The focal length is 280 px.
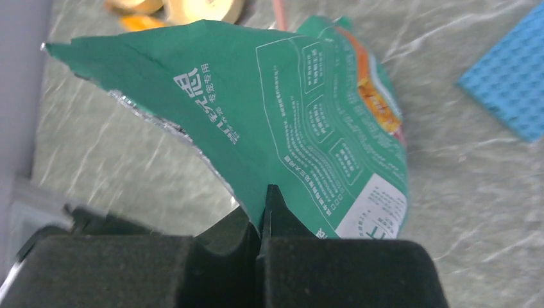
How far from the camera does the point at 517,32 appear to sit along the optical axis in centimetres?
36.9

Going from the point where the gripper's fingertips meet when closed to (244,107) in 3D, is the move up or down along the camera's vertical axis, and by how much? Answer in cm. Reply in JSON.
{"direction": "up", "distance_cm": 4.2}

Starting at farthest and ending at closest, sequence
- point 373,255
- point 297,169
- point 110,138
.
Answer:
1. point 110,138
2. point 297,169
3. point 373,255

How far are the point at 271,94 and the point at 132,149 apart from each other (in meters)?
0.501

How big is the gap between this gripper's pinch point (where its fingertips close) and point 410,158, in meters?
0.353

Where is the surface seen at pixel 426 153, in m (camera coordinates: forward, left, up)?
(0.424, -0.230, -0.001)

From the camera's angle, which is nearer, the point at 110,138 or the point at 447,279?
the point at 447,279

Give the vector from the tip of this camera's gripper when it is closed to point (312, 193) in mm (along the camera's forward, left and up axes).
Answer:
(23, -28, -6)

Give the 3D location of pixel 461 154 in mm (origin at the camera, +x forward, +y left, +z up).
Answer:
(412, -275, -3)

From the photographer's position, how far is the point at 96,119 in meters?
0.586

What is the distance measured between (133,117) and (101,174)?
0.149 meters

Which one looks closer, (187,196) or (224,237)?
(224,237)

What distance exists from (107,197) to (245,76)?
0.581 metres

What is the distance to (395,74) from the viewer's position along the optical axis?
1.407 feet

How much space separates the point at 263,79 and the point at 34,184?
0.752 meters

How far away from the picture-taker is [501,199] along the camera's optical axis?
40.2cm

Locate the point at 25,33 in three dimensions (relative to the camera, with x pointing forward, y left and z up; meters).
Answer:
(0.592, 0.541, 0.257)

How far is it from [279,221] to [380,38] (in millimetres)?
427

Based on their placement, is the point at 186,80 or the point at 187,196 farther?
the point at 187,196

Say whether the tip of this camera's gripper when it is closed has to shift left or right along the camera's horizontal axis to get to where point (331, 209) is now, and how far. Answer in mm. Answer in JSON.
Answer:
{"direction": "right", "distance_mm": 40}

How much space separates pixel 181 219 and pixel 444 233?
46.2cm

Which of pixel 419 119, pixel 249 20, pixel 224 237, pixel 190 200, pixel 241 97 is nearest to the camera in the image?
pixel 224 237

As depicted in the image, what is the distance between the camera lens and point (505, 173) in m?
0.399

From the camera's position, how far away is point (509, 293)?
0.407 metres

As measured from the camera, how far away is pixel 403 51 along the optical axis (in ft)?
1.392

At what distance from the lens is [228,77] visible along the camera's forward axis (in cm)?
13.7

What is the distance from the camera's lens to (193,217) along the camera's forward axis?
0.539 m
